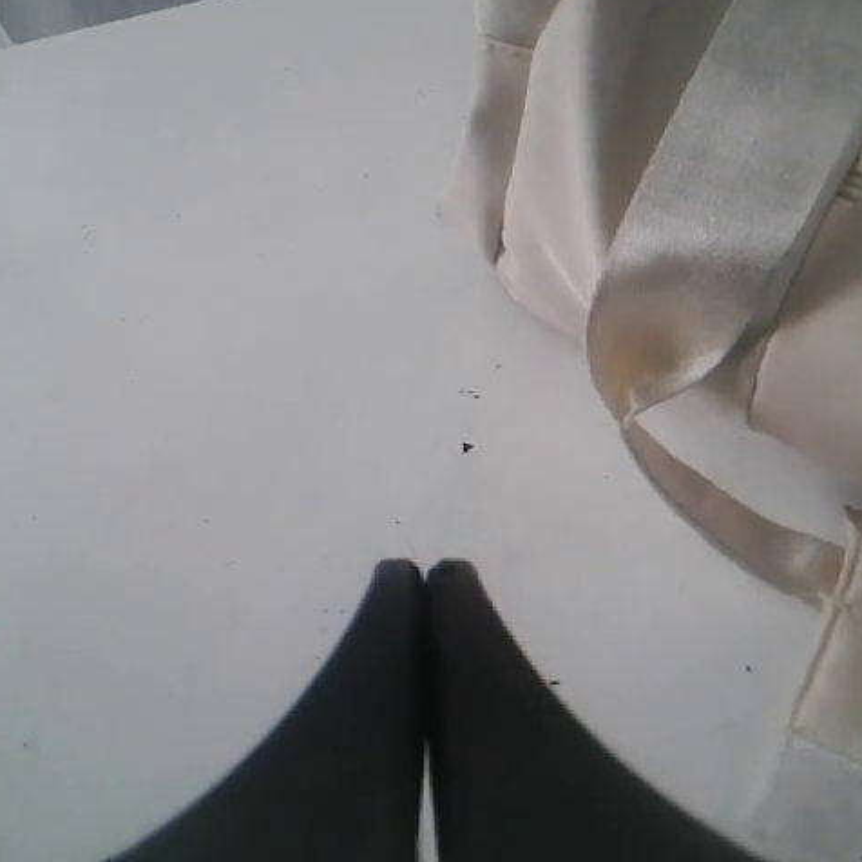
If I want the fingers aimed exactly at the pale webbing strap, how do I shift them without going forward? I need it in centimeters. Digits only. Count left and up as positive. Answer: -7.3, 5.9
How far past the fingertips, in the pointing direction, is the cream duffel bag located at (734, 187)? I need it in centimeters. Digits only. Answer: 9.6
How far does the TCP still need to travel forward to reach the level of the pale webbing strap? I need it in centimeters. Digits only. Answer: 9.2
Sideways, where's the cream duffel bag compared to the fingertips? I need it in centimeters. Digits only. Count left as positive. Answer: -6.8
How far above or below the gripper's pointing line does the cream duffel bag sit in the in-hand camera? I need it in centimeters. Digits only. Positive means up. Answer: 4.4
